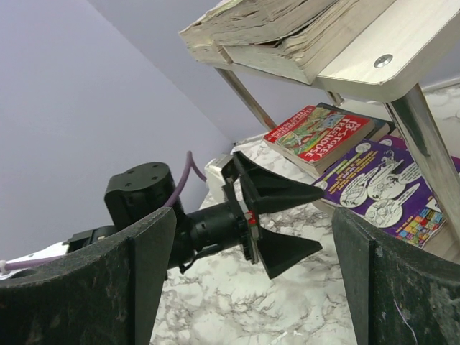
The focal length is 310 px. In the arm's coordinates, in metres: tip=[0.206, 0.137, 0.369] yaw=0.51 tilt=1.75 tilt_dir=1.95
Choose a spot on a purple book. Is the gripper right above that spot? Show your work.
Purple book: pixel (372, 183)
Going straight down, the gripper lands: below the picture
Gap right in the picture ≈ 0.030 m
Gap up in the picture ≈ 0.202 m
Picture right, in the arm's axes = (cos(yaw), sin(yaw)) = (cos(0.51), sin(0.51)) = (0.873, 0.488)
Picture up, in the arm's axes = (-sin(yaw), cos(yaw)) = (-0.488, 0.873)
Move = gap right × picture right + gap up × picture up = 0.030 × (0.873, 0.488) + 0.202 × (-0.488, 0.873) = (-0.072, 0.191) m
Target = tip + move = (0.206, 0.137) + (-0.072, 0.191) = (0.134, 0.328) m
Length of the move = √((-0.072)² + 0.191²) = 0.204 m
Lined up (within 0.02 m)? 0.204 ≥ 0.02, so no
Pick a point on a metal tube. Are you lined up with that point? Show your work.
Metal tube: pixel (408, 111)
Going straight down, the gripper lands: below the picture
Gap right in the picture ≈ 0.090 m
Gap up in the picture ≈ 0.078 m
Picture right, in the arm's axes = (cos(yaw), sin(yaw)) = (cos(0.51), sin(0.51)) = (0.873, 0.488)
Picture up, in the arm's axes = (-sin(yaw), cos(yaw)) = (-0.488, 0.873)
Move = gap right × picture right + gap up × picture up = 0.090 × (0.873, 0.488) + 0.078 × (-0.488, 0.873) = (0.041, 0.112) m
Target = tip + move = (0.206, 0.137) + (0.041, 0.112) = (0.247, 0.249) m
Length of the move = √(0.041² + 0.112²) = 0.119 m
Lined up (within 0.02 m)? 0.119 ≥ 0.02, so no
